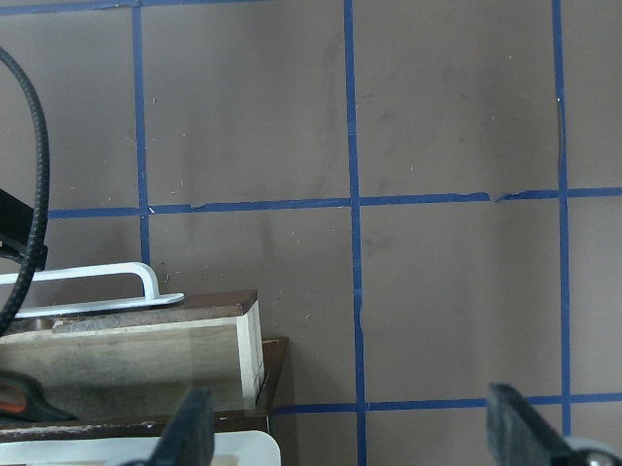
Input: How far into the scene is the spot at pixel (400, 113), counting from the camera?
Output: 51 centimetres
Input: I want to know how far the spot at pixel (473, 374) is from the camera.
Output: 52 centimetres
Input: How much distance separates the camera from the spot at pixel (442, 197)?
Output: 52 centimetres
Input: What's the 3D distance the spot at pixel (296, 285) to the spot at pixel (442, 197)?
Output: 20 centimetres
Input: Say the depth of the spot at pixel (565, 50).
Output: 51 centimetres
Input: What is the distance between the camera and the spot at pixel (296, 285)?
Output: 52 centimetres
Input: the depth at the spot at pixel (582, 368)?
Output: 52 centimetres
